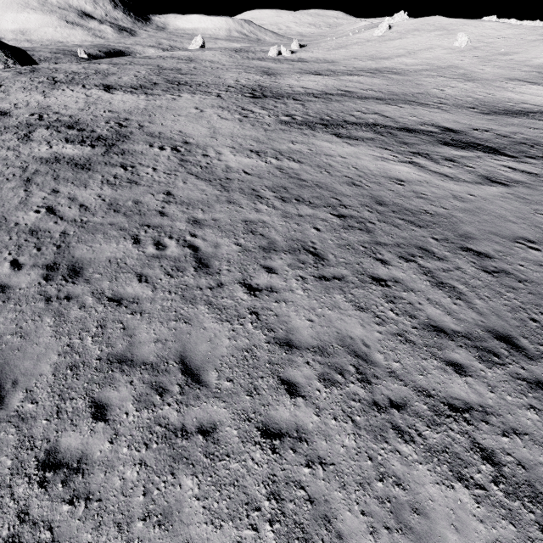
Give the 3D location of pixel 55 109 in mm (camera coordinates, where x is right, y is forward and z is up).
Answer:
(-20678, 26000, 15559)

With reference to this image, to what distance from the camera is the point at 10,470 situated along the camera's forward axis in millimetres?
4902

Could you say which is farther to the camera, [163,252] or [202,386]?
[163,252]

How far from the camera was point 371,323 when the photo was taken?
300 inches

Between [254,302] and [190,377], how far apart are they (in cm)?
273

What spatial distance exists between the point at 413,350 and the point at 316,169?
12.3m

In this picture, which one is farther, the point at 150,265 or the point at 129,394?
the point at 150,265

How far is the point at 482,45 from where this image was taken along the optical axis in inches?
2276

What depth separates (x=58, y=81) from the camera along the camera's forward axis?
3788 cm

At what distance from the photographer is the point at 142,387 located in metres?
6.10

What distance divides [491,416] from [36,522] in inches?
343

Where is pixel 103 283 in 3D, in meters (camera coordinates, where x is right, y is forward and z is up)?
(-5.26, 8.52, -0.39)

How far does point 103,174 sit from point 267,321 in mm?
13403

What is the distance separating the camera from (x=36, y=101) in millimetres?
28297

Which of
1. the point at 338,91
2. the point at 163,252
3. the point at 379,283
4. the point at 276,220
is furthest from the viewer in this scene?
the point at 338,91

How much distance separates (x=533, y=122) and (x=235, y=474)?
39.3 meters

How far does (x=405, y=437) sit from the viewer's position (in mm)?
5477

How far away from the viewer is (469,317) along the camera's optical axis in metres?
7.87

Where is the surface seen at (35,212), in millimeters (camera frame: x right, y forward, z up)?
(-10124, 11633, 2527)

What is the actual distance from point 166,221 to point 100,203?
373 centimetres

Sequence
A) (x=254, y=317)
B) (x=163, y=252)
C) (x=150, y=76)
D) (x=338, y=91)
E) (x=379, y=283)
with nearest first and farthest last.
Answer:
(x=254, y=317), (x=379, y=283), (x=163, y=252), (x=338, y=91), (x=150, y=76)

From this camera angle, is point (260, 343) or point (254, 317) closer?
point (260, 343)

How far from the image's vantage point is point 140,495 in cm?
469
